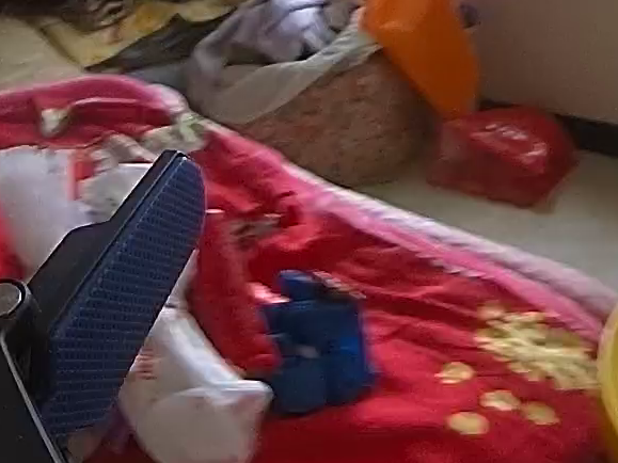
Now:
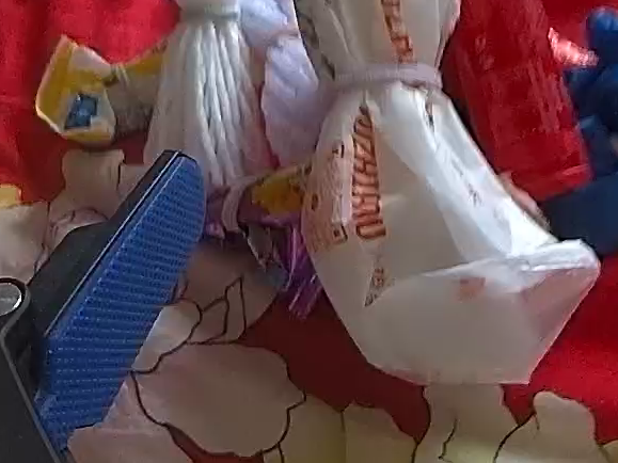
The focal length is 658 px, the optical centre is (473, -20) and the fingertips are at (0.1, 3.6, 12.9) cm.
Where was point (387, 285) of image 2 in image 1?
[155, 402]
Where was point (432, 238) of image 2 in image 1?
[178, 377]
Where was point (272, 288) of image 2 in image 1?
[98, 437]
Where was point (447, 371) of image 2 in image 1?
[197, 458]
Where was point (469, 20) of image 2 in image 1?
[201, 274]
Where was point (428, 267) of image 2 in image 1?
[176, 390]
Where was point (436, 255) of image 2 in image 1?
[180, 385]
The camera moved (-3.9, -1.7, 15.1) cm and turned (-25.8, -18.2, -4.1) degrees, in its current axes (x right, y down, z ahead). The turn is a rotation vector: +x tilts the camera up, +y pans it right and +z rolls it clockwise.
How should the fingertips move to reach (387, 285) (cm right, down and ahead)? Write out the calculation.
In image 1: (155, 402)
Lens distortion: too large to triangulate
Depth ≈ 13.9 cm
Right of the camera ≈ -2.0 cm
Down from the camera ≈ 7.1 cm
From the fingertips = (right, down, depth) - fingertips = (-2.0, 7.1, 13.9) - (0.1, 3.6, 12.9) = (-2.1, 3.5, 1.0) cm
Between the fingers? no
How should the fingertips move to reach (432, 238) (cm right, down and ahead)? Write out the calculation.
In image 1: (178, 377)
Lens distortion: too large to triangulate
Depth ≈ 14.2 cm
Right of the camera ≈ -0.9 cm
Down from the camera ≈ 5.9 cm
From the fingertips = (right, down, depth) - fingertips = (-0.9, 5.9, 14.2) - (0.1, 3.6, 12.9) = (-1.0, 2.3, 1.3) cm
Between the fingers? no
